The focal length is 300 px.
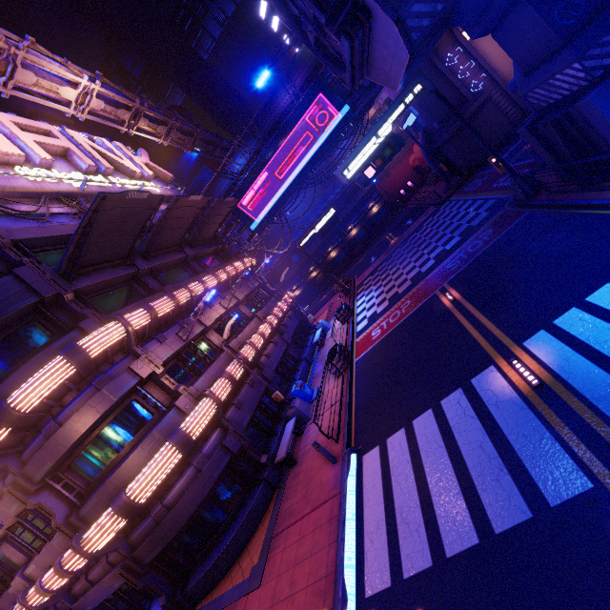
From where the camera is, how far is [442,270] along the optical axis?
52.2 feet

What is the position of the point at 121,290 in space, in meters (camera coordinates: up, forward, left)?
(0.75, 15.58, 9.37)

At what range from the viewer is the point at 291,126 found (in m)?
27.0

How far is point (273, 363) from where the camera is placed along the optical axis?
19000 millimetres

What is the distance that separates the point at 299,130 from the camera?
27156 millimetres

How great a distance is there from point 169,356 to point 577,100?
57.0 ft

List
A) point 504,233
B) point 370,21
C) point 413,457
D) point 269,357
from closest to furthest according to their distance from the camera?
point 413,457
point 370,21
point 504,233
point 269,357

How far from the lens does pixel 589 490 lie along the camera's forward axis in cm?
469

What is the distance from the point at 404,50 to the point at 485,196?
43.0 ft

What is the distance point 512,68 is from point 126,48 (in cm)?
8017

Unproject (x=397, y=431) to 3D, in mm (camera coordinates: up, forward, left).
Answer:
(-3879, 9367, -2854)

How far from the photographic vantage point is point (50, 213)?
47.9 feet

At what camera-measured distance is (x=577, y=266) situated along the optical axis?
8.36 meters

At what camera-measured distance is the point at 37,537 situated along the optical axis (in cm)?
1214

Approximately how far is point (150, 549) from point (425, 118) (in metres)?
33.7

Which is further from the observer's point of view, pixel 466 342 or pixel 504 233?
pixel 504 233

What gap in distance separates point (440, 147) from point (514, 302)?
24339 mm

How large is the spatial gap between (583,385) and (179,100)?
92552 millimetres

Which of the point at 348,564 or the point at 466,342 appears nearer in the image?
the point at 348,564

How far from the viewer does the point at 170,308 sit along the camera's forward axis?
14977 millimetres

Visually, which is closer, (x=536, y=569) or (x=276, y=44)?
(x=536, y=569)

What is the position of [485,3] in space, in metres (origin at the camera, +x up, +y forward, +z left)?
(9.03, 9.12, -5.40)

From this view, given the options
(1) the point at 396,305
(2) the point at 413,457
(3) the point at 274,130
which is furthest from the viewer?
(3) the point at 274,130
